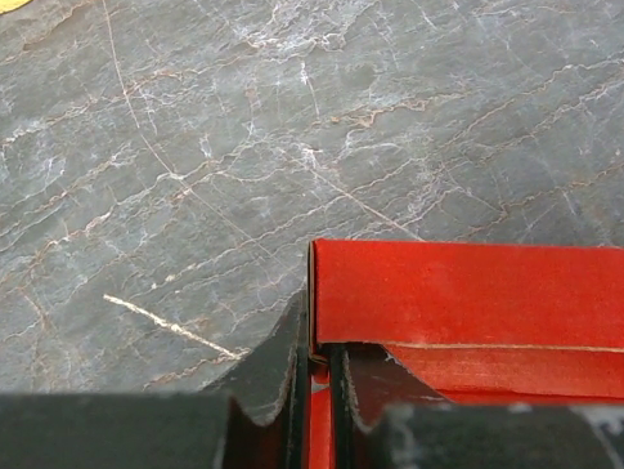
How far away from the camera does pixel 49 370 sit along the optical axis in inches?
7.86

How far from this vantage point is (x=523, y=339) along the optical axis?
0.100 m

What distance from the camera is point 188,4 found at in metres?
0.251

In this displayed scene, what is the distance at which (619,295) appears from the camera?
0.329ft

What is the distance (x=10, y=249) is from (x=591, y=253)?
0.725 ft

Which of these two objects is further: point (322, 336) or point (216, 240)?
point (216, 240)

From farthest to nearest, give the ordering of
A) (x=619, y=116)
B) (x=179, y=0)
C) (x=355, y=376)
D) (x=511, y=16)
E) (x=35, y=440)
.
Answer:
(x=179, y=0) > (x=511, y=16) > (x=619, y=116) > (x=355, y=376) > (x=35, y=440)

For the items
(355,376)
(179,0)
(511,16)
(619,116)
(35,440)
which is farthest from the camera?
(179,0)

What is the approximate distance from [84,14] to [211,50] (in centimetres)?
7.4

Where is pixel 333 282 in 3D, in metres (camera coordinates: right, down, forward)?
(0.005, 0.010, 0.103)

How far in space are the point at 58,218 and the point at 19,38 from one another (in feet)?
0.347

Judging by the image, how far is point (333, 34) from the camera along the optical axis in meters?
0.234

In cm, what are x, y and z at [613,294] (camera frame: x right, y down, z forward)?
(6.2, 1.2, 10.1)

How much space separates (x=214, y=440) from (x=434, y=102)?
0.199 meters

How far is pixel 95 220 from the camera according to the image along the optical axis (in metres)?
0.219

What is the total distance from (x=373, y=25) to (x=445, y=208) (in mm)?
96

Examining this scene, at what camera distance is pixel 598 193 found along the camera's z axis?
0.194 meters

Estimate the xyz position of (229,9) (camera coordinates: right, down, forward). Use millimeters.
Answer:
(-40, -109, 247)

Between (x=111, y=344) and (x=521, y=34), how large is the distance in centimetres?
21.9

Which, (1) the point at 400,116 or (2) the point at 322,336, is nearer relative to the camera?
(2) the point at 322,336

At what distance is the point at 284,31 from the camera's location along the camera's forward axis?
0.239 m

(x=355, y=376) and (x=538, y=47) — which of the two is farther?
(x=538, y=47)

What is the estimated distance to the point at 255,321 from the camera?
0.641 ft
